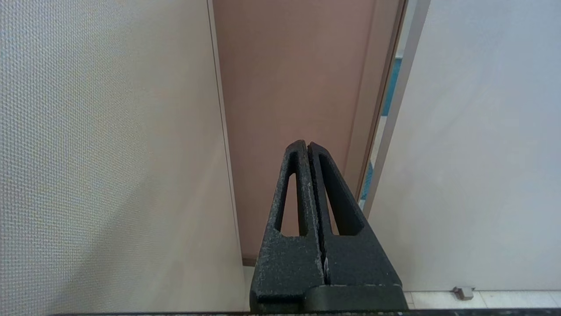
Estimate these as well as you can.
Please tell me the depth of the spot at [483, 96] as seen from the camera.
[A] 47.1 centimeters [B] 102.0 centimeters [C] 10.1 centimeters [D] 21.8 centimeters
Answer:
[A]
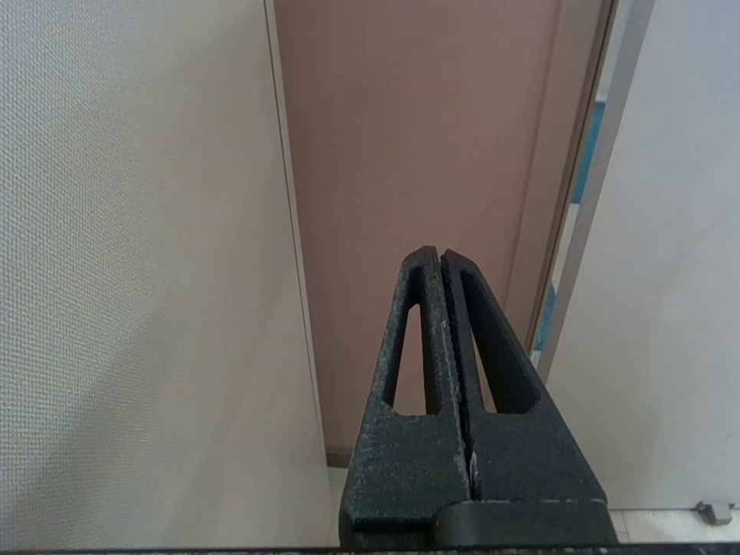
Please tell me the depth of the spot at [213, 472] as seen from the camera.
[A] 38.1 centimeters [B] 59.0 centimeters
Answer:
[A]
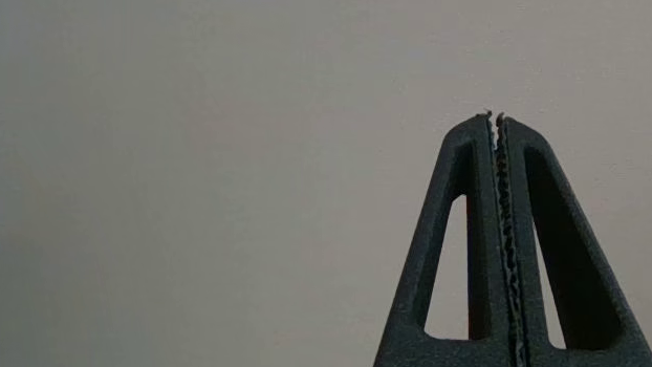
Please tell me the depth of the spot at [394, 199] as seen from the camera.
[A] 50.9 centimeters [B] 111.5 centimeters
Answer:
[A]
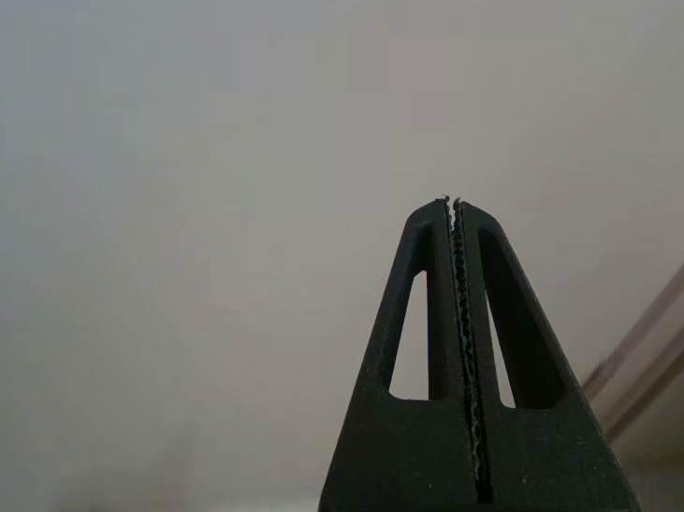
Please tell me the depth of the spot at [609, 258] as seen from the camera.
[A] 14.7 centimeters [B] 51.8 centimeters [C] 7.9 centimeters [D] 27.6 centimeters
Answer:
[B]
